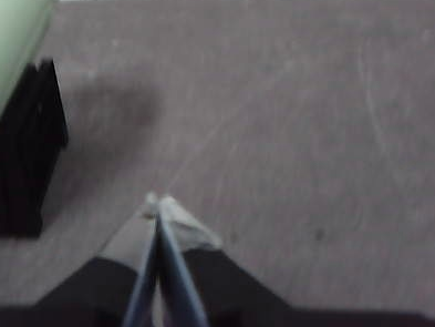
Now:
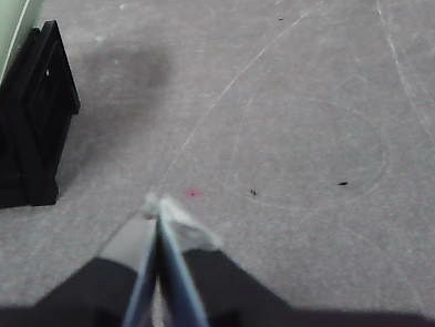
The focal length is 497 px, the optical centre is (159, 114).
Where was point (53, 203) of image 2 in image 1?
[37, 237]
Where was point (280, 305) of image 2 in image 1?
on the gripper
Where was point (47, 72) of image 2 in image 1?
[39, 108]
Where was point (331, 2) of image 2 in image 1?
[315, 56]
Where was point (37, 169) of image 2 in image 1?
[24, 202]
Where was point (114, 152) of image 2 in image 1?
[100, 189]
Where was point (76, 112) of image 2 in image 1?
[65, 147]
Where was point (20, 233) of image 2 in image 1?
[3, 265]
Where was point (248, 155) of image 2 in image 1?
[230, 201]
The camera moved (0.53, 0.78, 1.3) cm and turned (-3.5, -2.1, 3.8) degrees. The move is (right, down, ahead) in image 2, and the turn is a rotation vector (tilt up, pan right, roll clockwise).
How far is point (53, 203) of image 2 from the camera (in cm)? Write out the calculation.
In image 1: (37, 237)
Lens distortion: small
Corrected for the turn = (37, 237) rotated by (3.5, 2.1, -3.8) degrees = (65, 211)
Shift in x = 65 − 53 = 12 px
Pixels from centre = 65 − 159 = -94 px
Depth = (focal length × move right − pixels from centre × move ahead) ÷ shift = (497 × 0.53 − (-94) × 1.3) ÷ 12 = (263.41 − (-122.2)) ÷ 12 = 385.61 ÷ 12 = 32.1 cm
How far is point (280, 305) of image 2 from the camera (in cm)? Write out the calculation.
In image 1: it moves with the camera, so can't triangulate
Depth ≈ 8.2 cm
